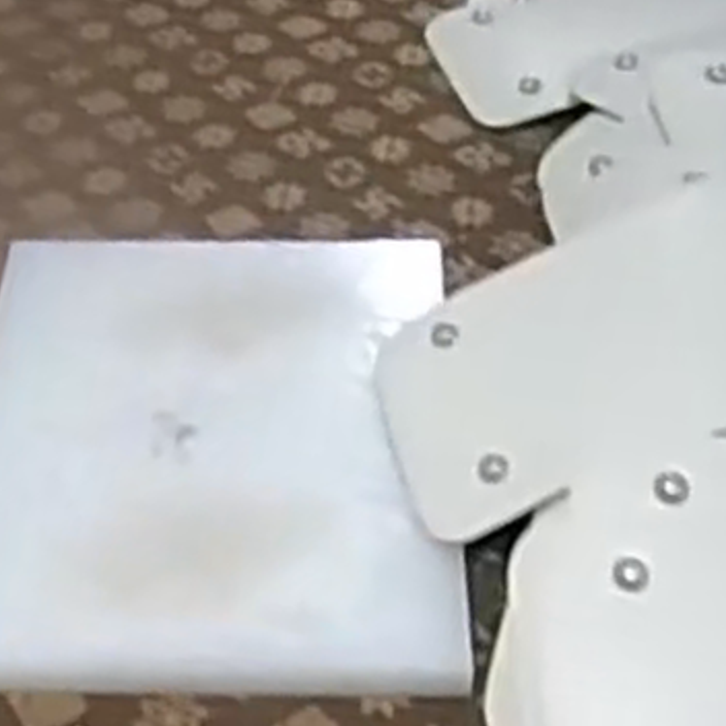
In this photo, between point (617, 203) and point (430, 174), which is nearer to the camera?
point (617, 203)

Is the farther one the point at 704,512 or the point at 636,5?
the point at 636,5

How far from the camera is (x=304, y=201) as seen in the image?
75.8 centimetres

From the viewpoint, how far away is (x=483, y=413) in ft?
1.976

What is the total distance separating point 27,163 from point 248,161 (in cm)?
11.3

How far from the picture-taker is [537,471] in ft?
1.877

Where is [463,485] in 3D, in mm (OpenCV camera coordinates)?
(37, 45, 583)

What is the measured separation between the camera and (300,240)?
27.89 inches

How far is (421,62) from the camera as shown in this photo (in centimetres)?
84.2

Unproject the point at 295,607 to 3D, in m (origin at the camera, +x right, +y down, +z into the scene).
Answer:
(-0.025, 0.088, 0.571)

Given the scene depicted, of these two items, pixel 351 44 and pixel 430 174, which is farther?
pixel 351 44

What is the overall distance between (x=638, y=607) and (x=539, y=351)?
12.5cm

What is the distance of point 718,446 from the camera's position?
0.561 meters

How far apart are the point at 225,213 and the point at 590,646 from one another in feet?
1.024

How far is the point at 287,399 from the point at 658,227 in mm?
173

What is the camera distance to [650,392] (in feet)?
1.919

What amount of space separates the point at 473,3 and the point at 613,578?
43.8 cm

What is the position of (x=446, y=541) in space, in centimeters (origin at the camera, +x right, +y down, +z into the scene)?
(3.0, 6.5, 57.8)

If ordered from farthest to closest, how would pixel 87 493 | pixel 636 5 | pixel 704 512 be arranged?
pixel 636 5 → pixel 87 493 → pixel 704 512

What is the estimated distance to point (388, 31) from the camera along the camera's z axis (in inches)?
34.10

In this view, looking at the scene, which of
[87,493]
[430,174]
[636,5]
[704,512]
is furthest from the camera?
[636,5]

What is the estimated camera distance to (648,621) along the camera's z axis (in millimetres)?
526

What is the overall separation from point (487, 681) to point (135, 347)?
0.680 feet
